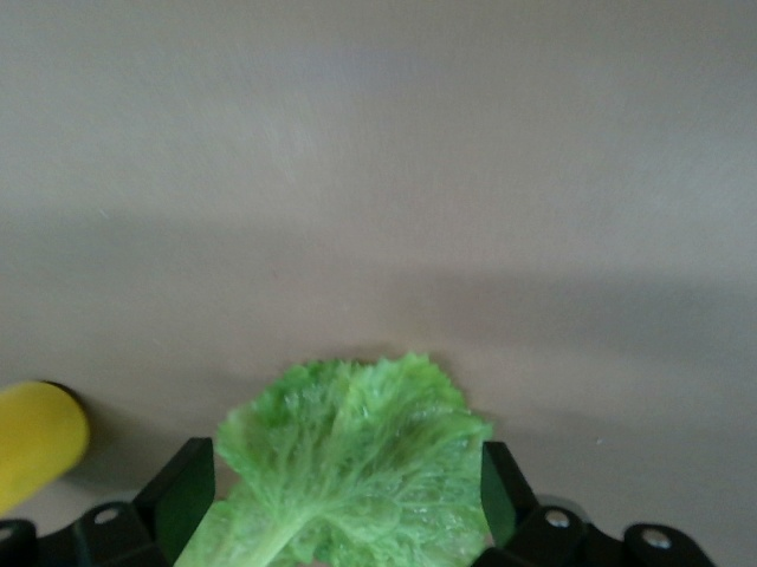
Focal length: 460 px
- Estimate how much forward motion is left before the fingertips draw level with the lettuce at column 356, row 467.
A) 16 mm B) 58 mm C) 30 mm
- C) 30 mm
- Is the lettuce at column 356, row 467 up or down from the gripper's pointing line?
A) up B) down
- B) down
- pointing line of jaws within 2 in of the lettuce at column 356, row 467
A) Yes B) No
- A) Yes
